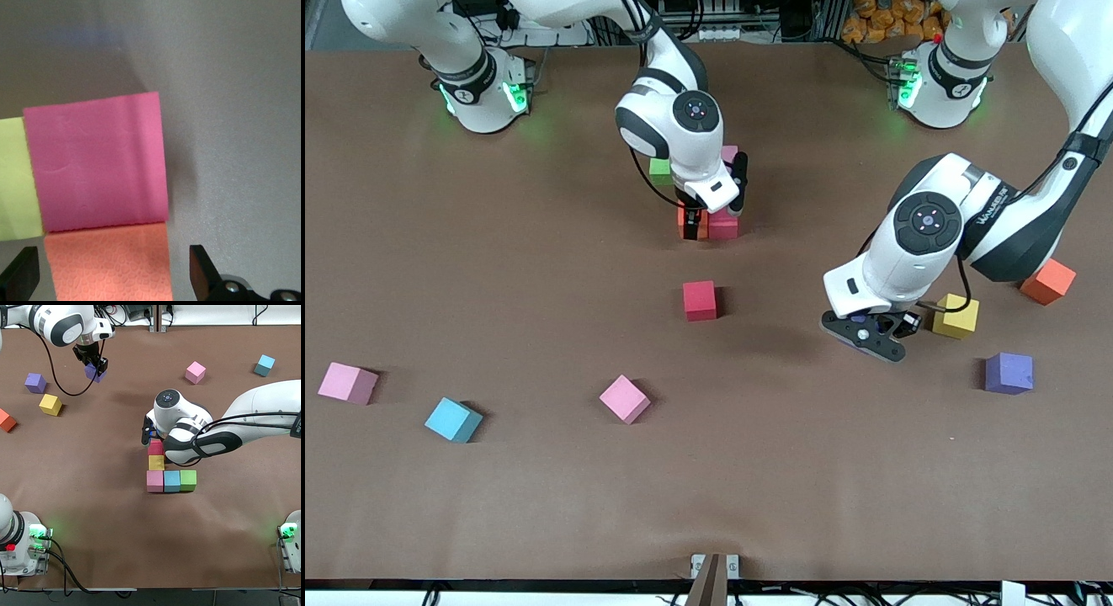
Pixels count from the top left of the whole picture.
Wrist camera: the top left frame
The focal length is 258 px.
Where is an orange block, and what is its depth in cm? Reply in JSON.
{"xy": [110, 268], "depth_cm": 12.2}
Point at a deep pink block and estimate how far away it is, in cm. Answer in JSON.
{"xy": [96, 161], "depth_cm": 11.4}
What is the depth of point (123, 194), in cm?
11.7
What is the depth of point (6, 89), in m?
0.171
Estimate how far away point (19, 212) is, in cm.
12.2
